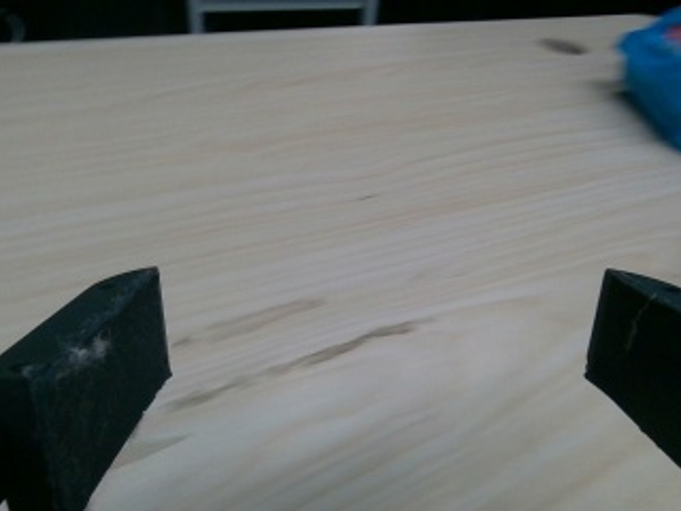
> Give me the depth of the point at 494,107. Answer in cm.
34.3 centimetres
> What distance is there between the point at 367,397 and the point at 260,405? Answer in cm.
3.6 centimetres
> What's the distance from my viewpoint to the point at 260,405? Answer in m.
0.153 metres
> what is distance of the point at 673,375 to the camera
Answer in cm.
7.4 centimetres
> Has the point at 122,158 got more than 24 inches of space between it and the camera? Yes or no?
No
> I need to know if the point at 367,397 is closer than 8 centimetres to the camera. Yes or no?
No
